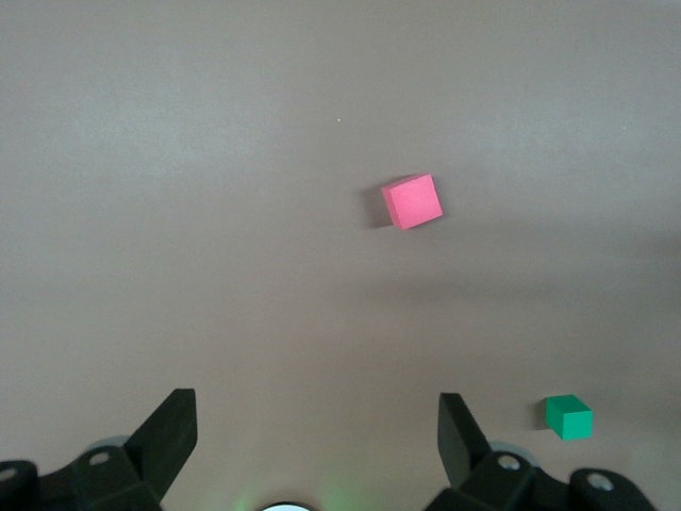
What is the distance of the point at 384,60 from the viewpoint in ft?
1.874

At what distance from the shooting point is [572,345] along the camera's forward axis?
691mm

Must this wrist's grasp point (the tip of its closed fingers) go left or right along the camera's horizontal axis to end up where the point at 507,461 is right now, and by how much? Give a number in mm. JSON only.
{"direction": "right", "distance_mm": 52}

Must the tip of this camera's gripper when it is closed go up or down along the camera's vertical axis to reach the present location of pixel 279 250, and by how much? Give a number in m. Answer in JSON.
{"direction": "up", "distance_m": 0.076}

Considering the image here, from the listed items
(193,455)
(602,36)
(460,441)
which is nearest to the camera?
(460,441)

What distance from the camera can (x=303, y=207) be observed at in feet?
1.985

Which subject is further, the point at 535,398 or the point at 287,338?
the point at 535,398

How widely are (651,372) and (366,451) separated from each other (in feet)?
1.699

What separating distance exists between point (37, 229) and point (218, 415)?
0.385 metres

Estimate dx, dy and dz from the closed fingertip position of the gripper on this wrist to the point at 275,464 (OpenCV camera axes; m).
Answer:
(-0.106, 0.283, 0.528)

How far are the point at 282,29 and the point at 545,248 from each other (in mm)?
507

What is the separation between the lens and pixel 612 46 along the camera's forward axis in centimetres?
59.2

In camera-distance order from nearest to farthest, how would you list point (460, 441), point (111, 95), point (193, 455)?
1. point (460, 441)
2. point (111, 95)
3. point (193, 455)

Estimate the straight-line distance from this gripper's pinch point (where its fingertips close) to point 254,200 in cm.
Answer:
47.3

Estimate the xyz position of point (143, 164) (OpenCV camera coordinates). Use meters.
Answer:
(-0.281, -0.134, 0.574)

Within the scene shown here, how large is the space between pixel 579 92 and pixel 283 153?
0.444m

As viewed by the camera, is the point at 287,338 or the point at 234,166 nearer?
the point at 234,166

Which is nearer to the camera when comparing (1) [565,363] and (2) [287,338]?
(2) [287,338]

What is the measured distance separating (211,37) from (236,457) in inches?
25.19

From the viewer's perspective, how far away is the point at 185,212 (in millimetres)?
592

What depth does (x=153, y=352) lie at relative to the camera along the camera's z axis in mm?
633

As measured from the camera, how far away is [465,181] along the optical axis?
0.617 metres

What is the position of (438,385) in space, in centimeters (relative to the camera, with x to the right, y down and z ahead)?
(15.8, 21.0, 68.6)

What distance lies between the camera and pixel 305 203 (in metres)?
0.604

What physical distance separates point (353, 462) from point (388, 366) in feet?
0.608

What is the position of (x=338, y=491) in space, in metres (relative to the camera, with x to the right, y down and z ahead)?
(-0.009, 0.402, 0.713)

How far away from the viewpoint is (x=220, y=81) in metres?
0.559
